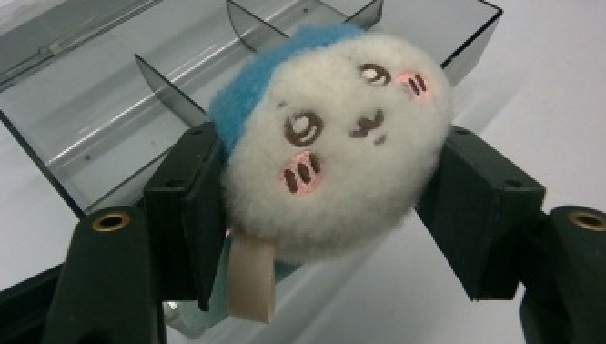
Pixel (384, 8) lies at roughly 21.5cm from the camera.
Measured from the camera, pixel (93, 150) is 18.7cm away.
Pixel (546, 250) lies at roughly 6.9cm from the camera.
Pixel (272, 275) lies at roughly 8.4cm from the camera.
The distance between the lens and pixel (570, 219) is 7.0cm.
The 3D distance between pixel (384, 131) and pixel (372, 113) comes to 0.4cm.
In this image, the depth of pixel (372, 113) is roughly 7.6cm.
